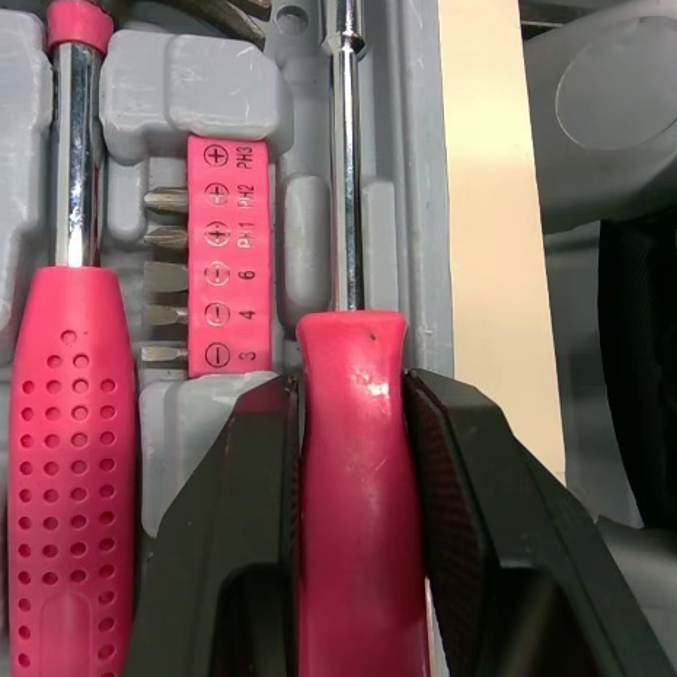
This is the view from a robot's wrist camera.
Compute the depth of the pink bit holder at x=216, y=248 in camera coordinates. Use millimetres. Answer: 114 millimetres
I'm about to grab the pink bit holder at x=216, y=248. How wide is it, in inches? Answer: 0.7 inches
